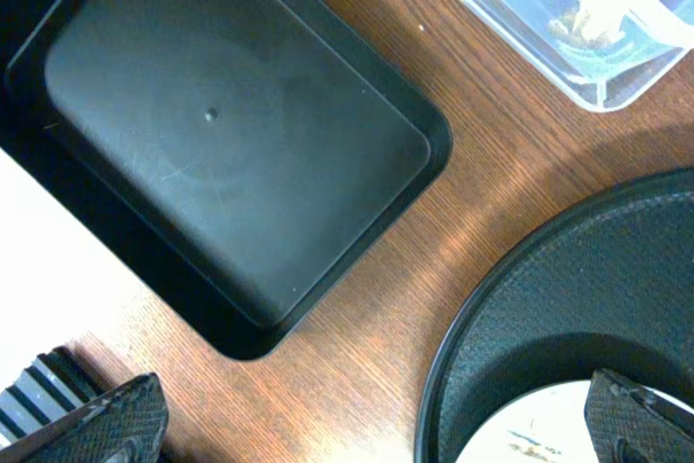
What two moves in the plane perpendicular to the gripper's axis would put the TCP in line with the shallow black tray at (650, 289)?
6.7 in right, 2.9 in down
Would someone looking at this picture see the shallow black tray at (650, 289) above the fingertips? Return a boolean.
true
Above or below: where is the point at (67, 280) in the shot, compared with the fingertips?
above
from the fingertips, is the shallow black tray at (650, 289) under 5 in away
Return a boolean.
false
